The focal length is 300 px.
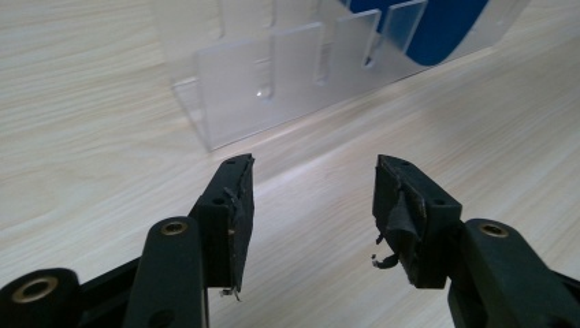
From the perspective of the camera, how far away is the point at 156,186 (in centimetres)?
16.4

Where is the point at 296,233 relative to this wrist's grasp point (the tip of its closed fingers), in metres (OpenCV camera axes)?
(-0.006, 0.029, 0.044)

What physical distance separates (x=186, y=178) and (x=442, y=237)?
13.6 cm

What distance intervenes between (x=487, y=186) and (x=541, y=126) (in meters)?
0.091

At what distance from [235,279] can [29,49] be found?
247mm

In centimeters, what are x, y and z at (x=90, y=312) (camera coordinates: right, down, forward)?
(-4.1, 3.0, 6.0)

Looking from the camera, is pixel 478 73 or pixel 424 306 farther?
pixel 478 73

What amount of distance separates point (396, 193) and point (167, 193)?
12.3cm

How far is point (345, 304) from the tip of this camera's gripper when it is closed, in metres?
0.066

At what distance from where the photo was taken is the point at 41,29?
0.227m

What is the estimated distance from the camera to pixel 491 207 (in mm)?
180

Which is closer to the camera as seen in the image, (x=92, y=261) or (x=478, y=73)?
(x=92, y=261)

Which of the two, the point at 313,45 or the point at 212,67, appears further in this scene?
the point at 313,45

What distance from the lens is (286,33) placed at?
139mm

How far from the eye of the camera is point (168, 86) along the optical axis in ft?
0.684

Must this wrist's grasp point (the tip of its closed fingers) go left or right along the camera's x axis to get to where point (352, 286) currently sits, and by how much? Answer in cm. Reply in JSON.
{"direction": "right", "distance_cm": 2.1}

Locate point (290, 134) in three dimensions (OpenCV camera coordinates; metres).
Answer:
(0.000, -0.020, 0.196)

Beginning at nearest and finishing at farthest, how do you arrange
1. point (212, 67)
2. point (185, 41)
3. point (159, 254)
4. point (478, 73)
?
point (159, 254) → point (212, 67) → point (185, 41) → point (478, 73)

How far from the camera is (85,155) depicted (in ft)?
0.555

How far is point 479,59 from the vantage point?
274 mm

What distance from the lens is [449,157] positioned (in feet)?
0.657

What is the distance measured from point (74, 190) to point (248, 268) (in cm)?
10.2

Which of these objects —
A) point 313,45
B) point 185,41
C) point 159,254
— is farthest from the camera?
point 185,41

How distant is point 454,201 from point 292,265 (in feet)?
0.307

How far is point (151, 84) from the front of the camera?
0.208 m

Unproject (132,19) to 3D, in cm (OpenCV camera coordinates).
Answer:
(-13.4, -12.2, 24.9)

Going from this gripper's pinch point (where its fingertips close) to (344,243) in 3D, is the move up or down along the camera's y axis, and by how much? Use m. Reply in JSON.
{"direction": "down", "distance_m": 0.035}
